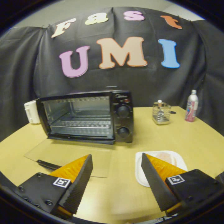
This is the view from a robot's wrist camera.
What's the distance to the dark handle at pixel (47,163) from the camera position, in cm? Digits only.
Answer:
20.2
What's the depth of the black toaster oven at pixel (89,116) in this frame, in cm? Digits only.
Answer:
53.9
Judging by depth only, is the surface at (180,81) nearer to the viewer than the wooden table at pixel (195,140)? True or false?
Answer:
False.
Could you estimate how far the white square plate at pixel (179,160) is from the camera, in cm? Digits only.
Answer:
20.5
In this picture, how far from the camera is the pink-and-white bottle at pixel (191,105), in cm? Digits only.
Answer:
41.6
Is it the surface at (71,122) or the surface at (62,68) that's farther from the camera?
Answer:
surface at (62,68)
